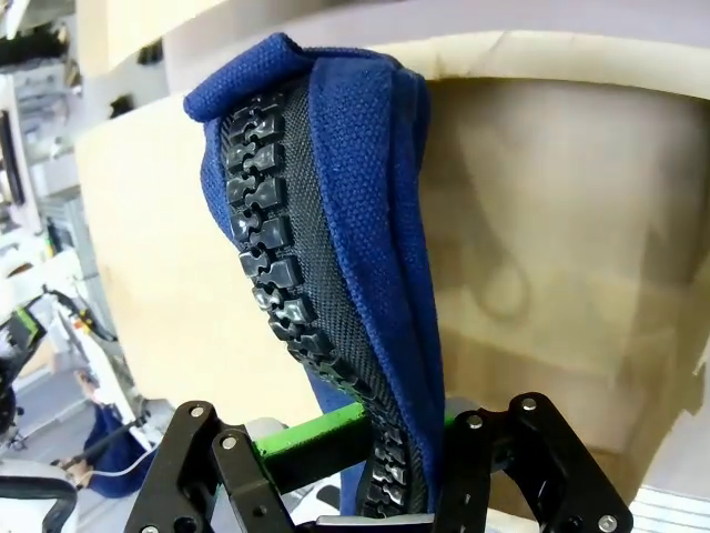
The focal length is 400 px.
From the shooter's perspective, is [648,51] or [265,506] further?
[648,51]

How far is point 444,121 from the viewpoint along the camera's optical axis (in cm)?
21.3

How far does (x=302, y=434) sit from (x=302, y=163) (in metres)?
0.075

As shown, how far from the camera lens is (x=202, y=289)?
23.9 centimetres

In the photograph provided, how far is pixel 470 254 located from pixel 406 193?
0.542ft

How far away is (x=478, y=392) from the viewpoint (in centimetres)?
27.4

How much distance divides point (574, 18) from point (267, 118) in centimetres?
16.7

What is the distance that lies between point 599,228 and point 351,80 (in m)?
0.167

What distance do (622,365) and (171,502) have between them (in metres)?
0.238

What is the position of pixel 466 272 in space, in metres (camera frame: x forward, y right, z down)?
(0.244, 0.069, -0.001)

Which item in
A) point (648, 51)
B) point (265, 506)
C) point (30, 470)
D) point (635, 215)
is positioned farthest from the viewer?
point (30, 470)

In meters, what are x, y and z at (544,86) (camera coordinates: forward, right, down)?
(0.173, 0.095, -0.094)

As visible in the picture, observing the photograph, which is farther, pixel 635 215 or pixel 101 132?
pixel 101 132

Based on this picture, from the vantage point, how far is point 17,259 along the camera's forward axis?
164.4 centimetres

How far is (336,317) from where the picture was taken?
8.2cm

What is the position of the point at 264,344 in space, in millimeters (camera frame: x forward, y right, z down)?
(235, -54, 42)

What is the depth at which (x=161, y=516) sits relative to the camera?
0.243ft

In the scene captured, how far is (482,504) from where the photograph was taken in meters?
0.077

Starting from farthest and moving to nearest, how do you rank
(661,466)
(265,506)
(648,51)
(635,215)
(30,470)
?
(30,470) > (661,466) > (635,215) > (648,51) > (265,506)

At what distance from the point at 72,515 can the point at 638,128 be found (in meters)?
0.552

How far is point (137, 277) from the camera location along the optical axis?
0.872 feet

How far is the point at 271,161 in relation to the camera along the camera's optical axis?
0.081 meters

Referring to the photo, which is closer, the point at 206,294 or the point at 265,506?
the point at 265,506
